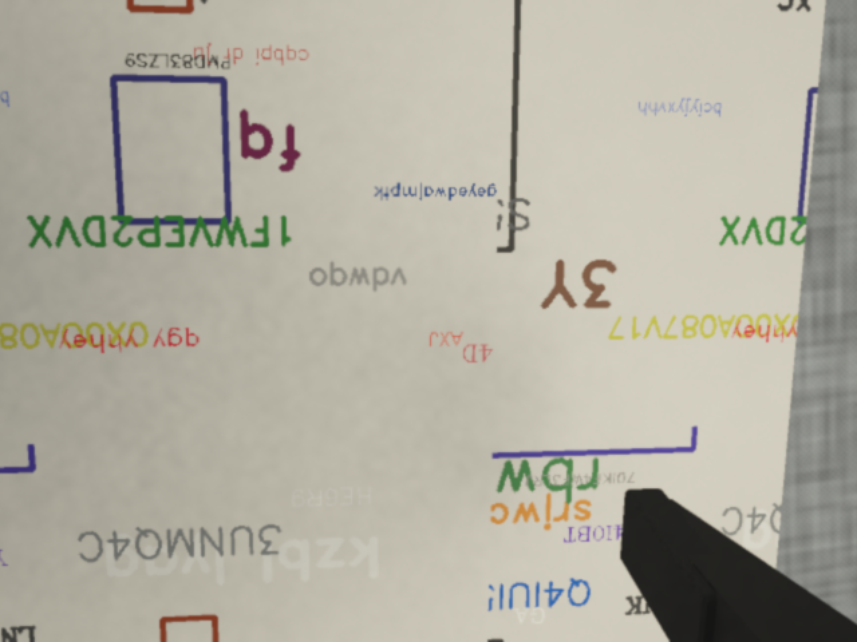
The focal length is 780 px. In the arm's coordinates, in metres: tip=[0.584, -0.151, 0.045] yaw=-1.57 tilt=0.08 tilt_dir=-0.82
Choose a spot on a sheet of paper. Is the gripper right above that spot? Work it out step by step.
Sheet of paper: pixel (320, 302)
Spot straight below the gripper: (316, 458)
Error right in the image ~ 0.001 m
Error up in the image ~ 0.032 m
Image right, in the arm's axes = (cos(yaw), sin(yaw)) = (cos(-1.57), sin(-1.57)) = (0.001, -1.000)
Image up, in the arm's axes = (-sin(yaw), cos(yaw)) = (1.000, 0.001)
Move = error right * image right + error up * image up = 0.001 * (0.001, -1.000) + 0.032 * (1.000, 0.001) = (0.032, -0.001) m
Target = tip + move = (0.584, -0.151) + (0.032, -0.001) = (0.616, -0.152) m
Distance to move = sqrt(0.032**2 + (-0.001)**2) = 0.032 m
Lined up (within 0.02 m)? 0.032 >= 0.02, so no
